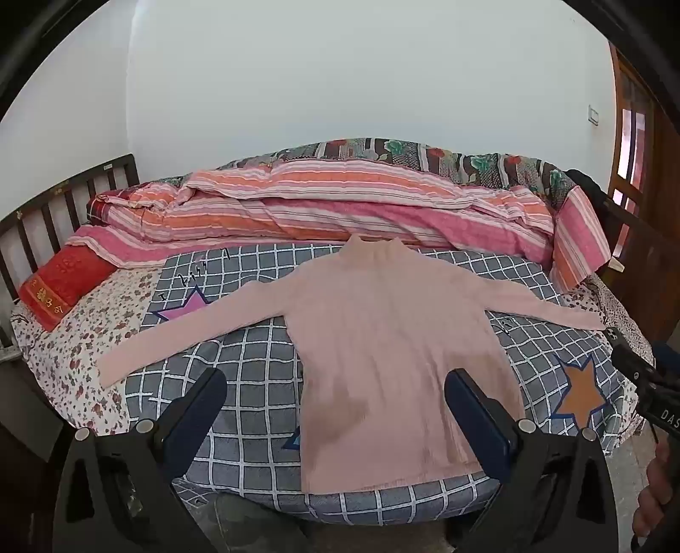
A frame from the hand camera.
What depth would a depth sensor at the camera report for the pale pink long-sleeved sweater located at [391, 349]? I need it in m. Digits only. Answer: 0.383
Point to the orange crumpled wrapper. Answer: Not found
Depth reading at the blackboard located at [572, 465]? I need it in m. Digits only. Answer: Blackboard not visible
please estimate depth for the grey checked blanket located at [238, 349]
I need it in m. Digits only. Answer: 0.388
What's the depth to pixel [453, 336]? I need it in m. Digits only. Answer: 0.403
